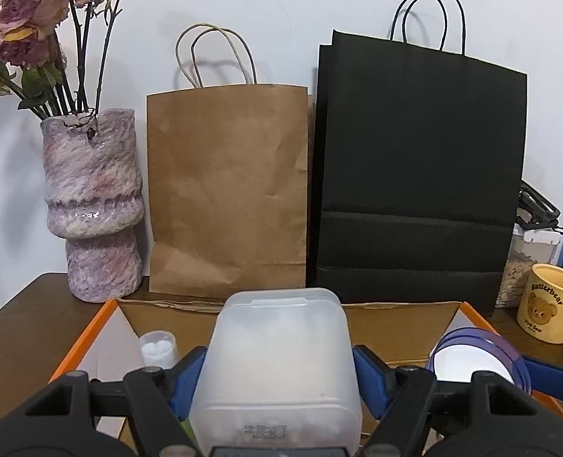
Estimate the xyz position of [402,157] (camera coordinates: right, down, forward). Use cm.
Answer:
(13.1, -8.0, 36.3)

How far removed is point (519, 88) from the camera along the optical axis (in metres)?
0.331

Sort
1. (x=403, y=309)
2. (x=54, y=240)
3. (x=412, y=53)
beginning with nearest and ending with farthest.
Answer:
(x=403, y=309) < (x=412, y=53) < (x=54, y=240)

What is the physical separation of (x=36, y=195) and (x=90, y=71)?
223 mm

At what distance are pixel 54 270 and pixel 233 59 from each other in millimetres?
452

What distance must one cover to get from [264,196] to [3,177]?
1.548 feet

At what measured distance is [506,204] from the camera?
370 mm

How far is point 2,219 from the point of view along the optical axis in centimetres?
48.9

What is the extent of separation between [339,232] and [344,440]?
0.301 metres

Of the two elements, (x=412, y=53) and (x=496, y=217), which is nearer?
(x=412, y=53)

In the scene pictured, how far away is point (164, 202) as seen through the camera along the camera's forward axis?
436 mm

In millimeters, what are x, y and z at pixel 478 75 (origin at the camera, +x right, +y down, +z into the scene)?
(227, -186, 335)

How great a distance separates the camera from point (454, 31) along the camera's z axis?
413mm

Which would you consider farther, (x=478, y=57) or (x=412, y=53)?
(x=478, y=57)

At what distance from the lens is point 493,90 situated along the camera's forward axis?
33.6 centimetres

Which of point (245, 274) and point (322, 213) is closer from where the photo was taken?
point (322, 213)

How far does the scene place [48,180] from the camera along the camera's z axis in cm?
35.2

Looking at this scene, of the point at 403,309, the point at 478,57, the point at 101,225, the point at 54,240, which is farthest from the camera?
the point at 54,240

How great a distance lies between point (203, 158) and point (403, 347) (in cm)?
31.0

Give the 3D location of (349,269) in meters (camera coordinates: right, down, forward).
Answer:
(0.078, 0.046, 0.394)

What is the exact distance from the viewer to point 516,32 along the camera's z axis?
40.6 centimetres

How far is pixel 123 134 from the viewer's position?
0.377 meters

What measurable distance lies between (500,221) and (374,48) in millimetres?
254
